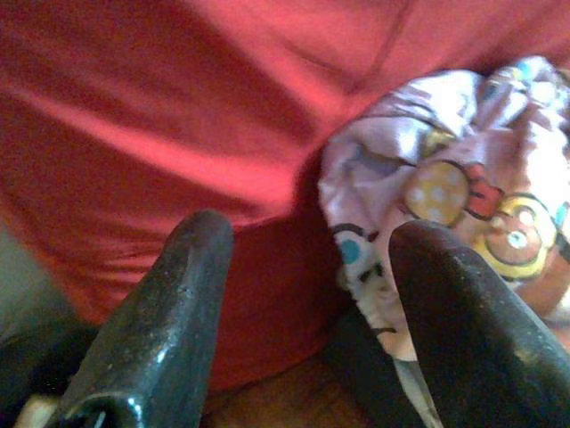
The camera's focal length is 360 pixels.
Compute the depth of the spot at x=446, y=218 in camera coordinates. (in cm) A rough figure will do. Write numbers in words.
twenty-four centimetres
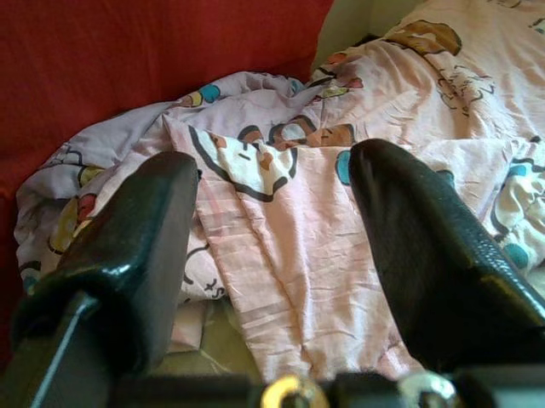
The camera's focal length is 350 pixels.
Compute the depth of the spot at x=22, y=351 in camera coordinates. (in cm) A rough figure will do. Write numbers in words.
five centimetres
